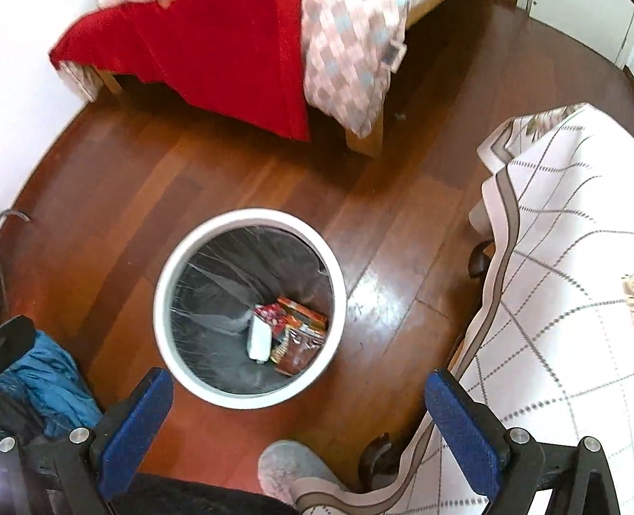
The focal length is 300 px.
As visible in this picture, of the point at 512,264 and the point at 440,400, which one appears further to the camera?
the point at 512,264

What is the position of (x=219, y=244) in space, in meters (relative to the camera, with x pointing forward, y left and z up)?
(0.412, 0.136, 0.020)

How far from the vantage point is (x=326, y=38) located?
406 mm

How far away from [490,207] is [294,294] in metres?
0.354

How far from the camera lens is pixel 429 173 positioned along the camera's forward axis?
0.697 meters

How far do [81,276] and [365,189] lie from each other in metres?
0.863

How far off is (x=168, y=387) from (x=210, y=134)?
92.1 cm

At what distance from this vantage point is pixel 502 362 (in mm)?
199

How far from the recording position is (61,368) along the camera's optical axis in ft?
1.631

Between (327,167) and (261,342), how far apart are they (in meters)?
0.451

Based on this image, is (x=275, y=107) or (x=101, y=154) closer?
(x=275, y=107)

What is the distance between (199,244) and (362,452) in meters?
0.471

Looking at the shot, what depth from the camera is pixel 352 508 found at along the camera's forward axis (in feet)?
0.758

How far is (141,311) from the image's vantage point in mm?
656

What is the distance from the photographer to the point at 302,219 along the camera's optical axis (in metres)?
0.687

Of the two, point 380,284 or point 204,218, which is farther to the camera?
point 204,218

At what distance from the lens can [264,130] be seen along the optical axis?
32.30 inches

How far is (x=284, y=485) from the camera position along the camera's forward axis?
1.355 feet

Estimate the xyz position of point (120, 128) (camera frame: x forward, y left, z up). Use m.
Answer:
(0.985, 0.801, 0.560)

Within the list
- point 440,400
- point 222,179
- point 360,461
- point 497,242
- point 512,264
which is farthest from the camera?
point 222,179

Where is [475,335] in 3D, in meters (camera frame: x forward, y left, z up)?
(0.298, -0.179, -0.083)

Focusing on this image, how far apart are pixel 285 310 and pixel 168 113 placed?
0.911 m

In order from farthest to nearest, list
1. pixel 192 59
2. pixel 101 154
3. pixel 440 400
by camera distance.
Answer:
pixel 101 154, pixel 192 59, pixel 440 400
